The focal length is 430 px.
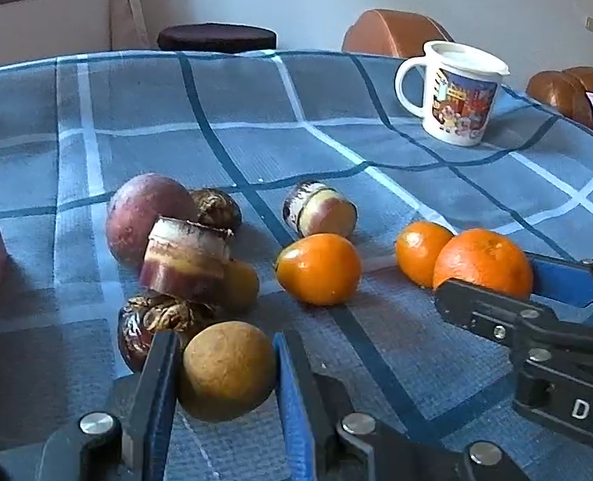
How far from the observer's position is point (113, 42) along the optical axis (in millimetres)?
2124

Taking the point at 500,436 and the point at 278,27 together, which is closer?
the point at 500,436

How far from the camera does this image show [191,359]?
0.10m

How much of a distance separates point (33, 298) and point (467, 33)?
2.77 metres

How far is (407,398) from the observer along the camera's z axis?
0.565 feet

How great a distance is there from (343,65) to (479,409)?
1.341 feet

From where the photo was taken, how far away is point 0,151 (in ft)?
0.95

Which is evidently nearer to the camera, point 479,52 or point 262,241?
point 262,241

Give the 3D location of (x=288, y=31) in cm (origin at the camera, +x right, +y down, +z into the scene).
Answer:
(-1.1, -125.2, 236.4)

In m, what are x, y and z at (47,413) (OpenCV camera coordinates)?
(-0.093, 0.069, 0.135)

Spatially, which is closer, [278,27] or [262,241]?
[262,241]

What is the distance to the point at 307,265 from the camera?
19.8cm

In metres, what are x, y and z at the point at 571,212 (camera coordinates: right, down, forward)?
(0.263, -0.024, 0.344)

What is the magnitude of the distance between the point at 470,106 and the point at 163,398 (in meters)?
0.43

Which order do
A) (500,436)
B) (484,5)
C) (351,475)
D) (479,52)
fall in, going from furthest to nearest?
(484,5)
(479,52)
(500,436)
(351,475)

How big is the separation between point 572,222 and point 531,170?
89 millimetres

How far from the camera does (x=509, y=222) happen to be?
31.6cm

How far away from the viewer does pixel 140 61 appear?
381 millimetres

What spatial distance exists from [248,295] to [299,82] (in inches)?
12.31

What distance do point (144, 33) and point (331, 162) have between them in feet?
7.58

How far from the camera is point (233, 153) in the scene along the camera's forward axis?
0.34m

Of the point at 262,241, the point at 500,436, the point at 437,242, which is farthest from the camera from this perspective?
the point at 262,241

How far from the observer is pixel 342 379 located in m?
0.18
